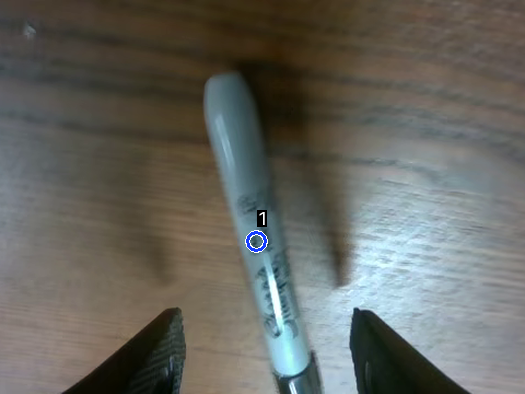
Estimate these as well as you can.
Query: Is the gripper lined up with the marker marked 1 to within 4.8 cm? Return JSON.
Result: {"answer": true}
